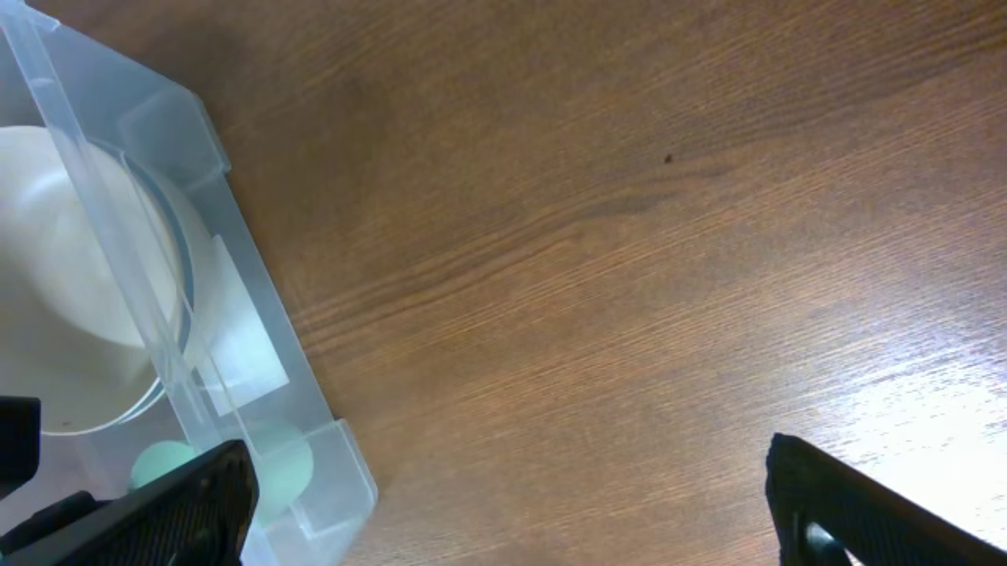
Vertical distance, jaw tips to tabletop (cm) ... 24.8
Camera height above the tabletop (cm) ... 33.8
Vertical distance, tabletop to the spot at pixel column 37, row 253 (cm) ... 3.7
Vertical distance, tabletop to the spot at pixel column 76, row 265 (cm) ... 3.0
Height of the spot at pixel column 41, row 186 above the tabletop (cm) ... 5.4
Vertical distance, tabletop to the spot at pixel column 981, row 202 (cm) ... 0.0
